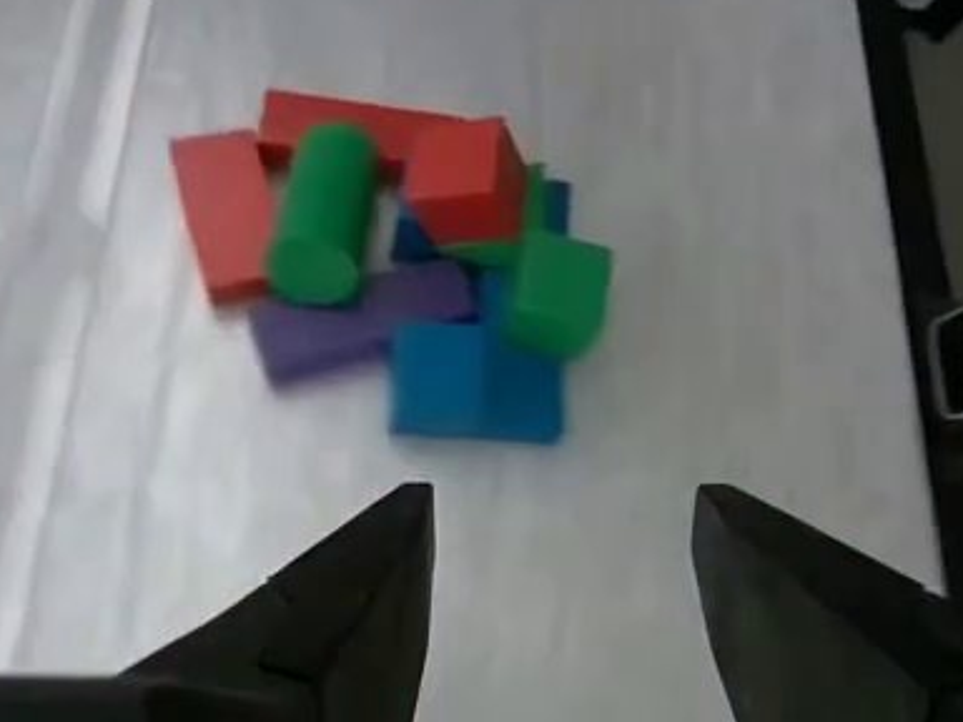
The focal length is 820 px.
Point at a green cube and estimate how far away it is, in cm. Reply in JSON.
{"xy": [563, 264], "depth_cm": 26.3}
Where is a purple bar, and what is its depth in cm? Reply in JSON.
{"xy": [312, 339], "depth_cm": 26.8}
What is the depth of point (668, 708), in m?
0.265
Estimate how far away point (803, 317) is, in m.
0.328
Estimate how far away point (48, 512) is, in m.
0.250
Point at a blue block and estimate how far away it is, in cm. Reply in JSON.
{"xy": [440, 349], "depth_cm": 26.1}
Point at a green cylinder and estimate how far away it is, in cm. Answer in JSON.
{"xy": [327, 209], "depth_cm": 25.9}
